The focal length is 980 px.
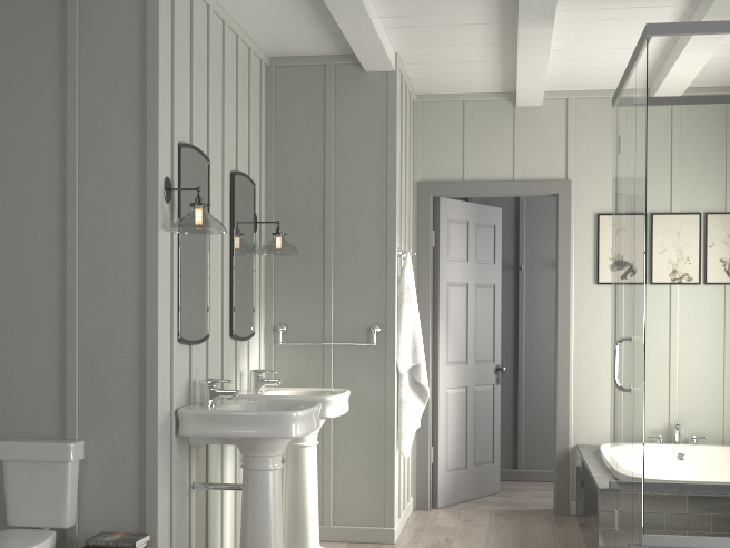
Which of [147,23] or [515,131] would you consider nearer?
[147,23]

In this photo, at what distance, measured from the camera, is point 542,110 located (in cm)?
654

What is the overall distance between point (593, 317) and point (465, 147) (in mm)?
1406

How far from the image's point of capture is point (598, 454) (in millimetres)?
5922

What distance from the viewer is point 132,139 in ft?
13.1

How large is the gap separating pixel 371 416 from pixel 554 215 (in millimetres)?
2933

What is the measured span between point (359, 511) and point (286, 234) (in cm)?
163

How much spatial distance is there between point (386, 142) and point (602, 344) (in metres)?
2.02

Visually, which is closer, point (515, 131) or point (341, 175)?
point (341, 175)

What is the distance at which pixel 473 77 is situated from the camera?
6182mm

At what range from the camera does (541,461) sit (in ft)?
25.3

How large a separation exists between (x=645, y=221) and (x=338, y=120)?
2.49 m

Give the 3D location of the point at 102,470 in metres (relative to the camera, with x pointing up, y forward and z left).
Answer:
(-0.80, 3.96, 1.07)

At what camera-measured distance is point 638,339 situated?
12.3ft

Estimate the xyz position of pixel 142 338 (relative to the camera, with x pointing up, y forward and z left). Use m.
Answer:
(-0.26, 3.96, 0.89)

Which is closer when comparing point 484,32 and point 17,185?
point 17,185

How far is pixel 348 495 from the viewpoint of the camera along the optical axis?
18.3 feet

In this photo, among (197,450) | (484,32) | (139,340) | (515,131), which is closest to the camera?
(139,340)

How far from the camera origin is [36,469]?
12.7 feet

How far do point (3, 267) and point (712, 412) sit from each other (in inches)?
112

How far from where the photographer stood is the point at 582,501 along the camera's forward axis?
19.1 ft

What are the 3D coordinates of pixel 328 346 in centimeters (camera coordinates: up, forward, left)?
(-42, 563, 21)

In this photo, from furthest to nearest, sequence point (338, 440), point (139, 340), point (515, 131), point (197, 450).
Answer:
point (515, 131), point (338, 440), point (197, 450), point (139, 340)
